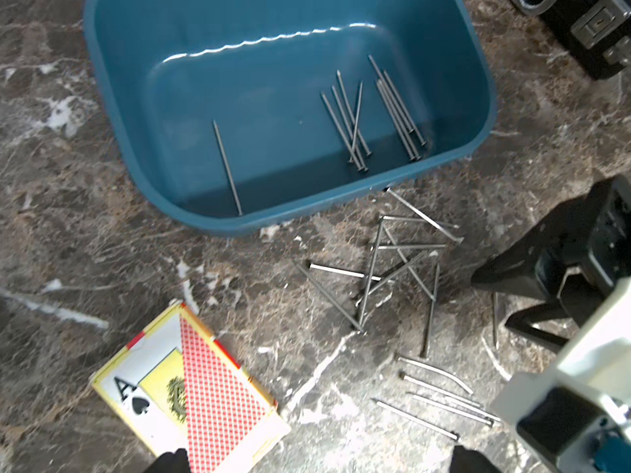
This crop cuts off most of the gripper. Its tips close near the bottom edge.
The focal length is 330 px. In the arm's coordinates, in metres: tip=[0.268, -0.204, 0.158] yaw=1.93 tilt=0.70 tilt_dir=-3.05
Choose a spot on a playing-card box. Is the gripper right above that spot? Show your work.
Playing-card box: pixel (190, 394)
Going straight down, the gripper lands at: (277, 396)
Offset right in the picture: about -0.055 m
Offset up in the picture: about 0.006 m
Picture right, in the arm's axes = (cos(yaw), sin(yaw)) = (cos(1.93), sin(1.93)) = (-0.352, 0.936)
Picture up, in the arm's axes = (-sin(yaw), cos(yaw)) = (-0.936, -0.352)
Move = offset right * picture right + offset up * picture up = -0.055 * (-0.352, 0.936) + 0.006 * (-0.936, -0.352) = (0.014, -0.054) m
Goal = tip + move = (0.268, -0.204) + (0.014, -0.054) = (0.282, -0.258) m
Length of the move = sqrt(0.014^2 + (-0.054)^2) = 0.056 m
Lined up (within 0.02 m)? 0.056 >= 0.02, so no
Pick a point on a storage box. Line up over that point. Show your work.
Storage box: pixel (245, 78)
Going straight down, the gripper lands at: (277, 396)
Offset right in the picture: about -0.030 m
Offset up in the picture: about 0.227 m
Picture right, in the arm's axes = (cos(yaw), sin(yaw)) = (cos(1.93), sin(1.93)) = (-0.352, 0.936)
Picture up, in the arm's axes = (-sin(yaw), cos(yaw)) = (-0.936, -0.352)
Move = offset right * picture right + offset up * picture up = -0.030 * (-0.352, 0.936) + 0.227 * (-0.936, -0.352) = (-0.202, -0.108) m
Goal = tip + move = (0.268, -0.204) + (-0.202, -0.108) = (0.066, -0.312) m
Length of the move = sqrt((-0.202)^2 + (-0.108)^2) = 0.229 m
Lined up before the move (within 0.02 m)? 0.229 >= 0.02, so no
